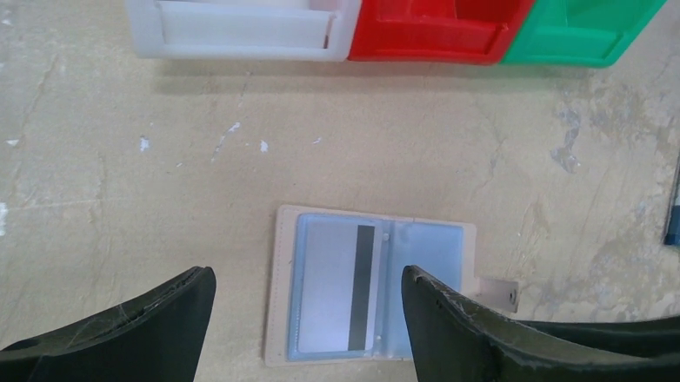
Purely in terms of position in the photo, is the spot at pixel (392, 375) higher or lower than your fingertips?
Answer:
lower
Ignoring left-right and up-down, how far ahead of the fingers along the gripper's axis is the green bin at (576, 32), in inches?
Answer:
7.8 inches
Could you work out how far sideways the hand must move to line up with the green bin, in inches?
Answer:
right by 7.6 inches
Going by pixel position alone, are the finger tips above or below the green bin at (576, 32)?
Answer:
below
